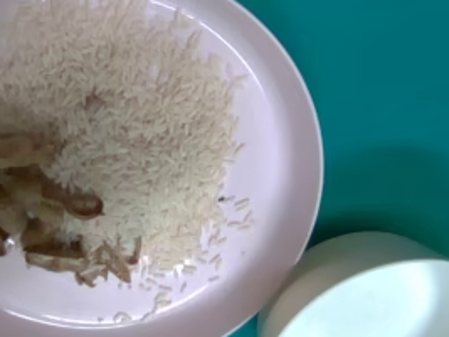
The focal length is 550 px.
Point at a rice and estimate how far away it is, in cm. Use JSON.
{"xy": [88, 73], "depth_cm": 21.3}
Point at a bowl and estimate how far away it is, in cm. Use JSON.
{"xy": [384, 309], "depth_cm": 28.5}
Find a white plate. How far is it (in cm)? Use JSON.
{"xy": [58, 326], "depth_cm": 26.5}
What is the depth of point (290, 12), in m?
0.222
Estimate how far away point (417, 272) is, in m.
0.273
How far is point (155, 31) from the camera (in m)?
0.210
